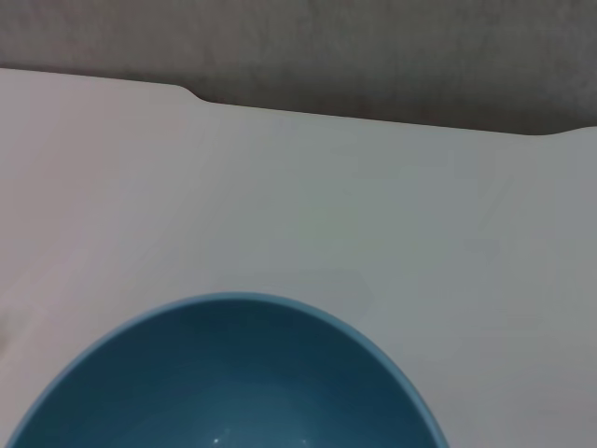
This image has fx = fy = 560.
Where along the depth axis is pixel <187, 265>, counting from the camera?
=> 395 mm
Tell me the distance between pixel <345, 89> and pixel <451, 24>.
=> 117 mm
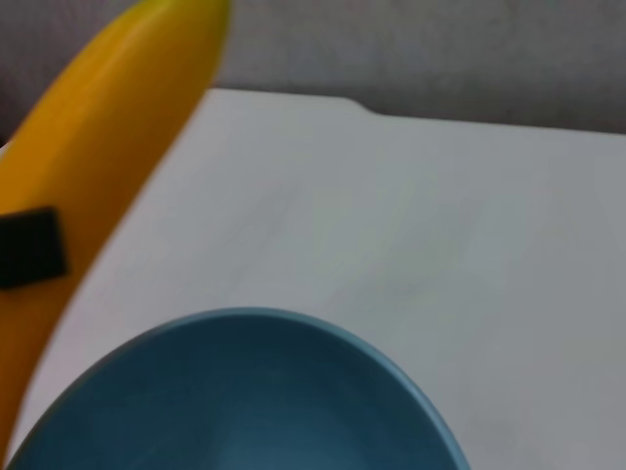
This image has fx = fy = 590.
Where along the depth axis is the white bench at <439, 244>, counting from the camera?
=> 398 mm
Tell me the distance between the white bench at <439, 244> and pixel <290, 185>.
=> 137 mm
